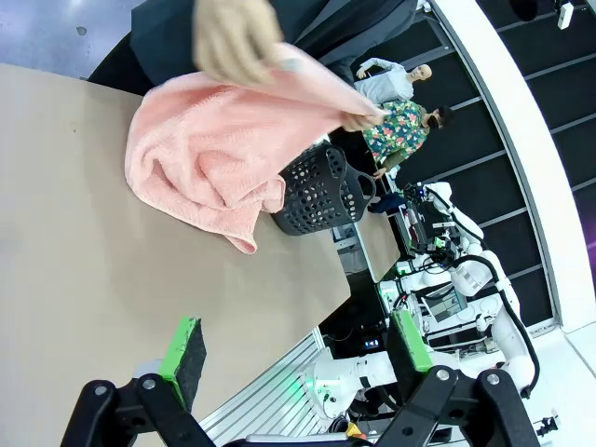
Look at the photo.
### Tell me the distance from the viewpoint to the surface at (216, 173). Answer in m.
Roughly 0.61 m.

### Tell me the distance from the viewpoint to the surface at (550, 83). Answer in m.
Roughly 3.44 m.

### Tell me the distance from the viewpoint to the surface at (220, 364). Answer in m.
Roughly 0.55 m.

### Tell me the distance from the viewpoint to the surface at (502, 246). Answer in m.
Roughly 4.30 m.

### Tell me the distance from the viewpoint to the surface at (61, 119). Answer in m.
Roughly 0.41 m.

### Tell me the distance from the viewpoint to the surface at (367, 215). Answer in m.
Roughly 2.39 m.

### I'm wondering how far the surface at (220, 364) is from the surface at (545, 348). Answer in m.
Roughly 4.83 m.

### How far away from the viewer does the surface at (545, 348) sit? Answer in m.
Roughly 3.52 m.

